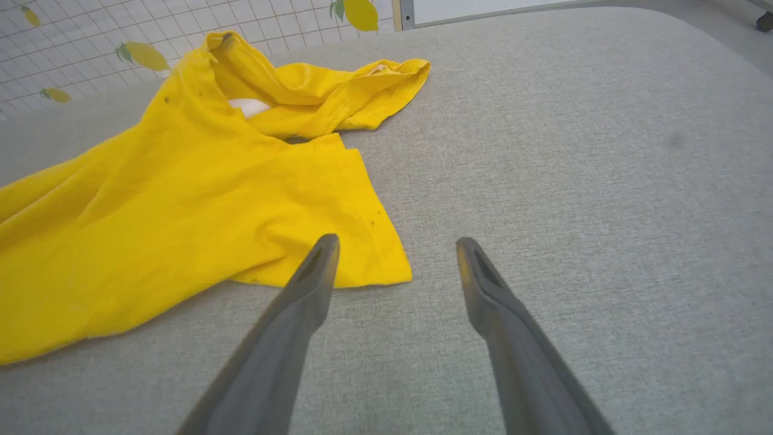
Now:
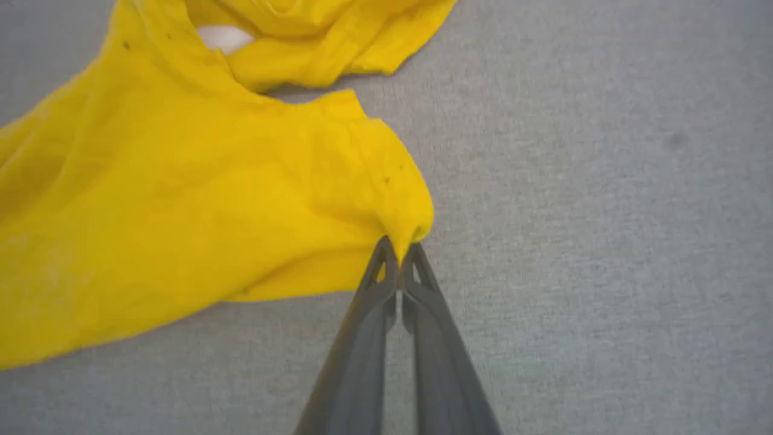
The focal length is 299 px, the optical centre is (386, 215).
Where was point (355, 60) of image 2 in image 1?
[346, 118]
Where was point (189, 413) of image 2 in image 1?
[177, 414]
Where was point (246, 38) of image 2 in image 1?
[264, 107]
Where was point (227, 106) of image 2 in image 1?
[248, 148]
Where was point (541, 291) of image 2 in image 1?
[506, 281]
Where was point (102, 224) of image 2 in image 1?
[132, 235]
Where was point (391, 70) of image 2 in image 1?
[375, 125]
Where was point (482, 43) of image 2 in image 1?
[444, 107]
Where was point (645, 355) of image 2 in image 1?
[612, 335]
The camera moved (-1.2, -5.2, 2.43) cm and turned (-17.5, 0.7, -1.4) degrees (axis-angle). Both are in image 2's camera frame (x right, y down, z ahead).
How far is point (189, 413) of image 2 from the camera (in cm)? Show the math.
Same point in image 1: (177, 414)
Lens distortion: too large to triangulate
Depth: about 15.2 cm
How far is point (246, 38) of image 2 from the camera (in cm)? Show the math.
Same point in image 1: (264, 107)
Lens distortion: small
Corrected for the turn = (264, 107) rotated by (17.5, -0.7, 1.4) degrees = (241, -18)
Shift in y = -18 - 38 = -56 px
Pixels from centre = -18 - 215 = -233 px
Depth = (focal length * move down - pixels from centre * move ahead) / shift = (299 * (-5.2) - (-233) * 2.43) / (-56) = (-1554.8 - (-566.19)) / (-56) = -988.61 / (-56) = 17.7 cm
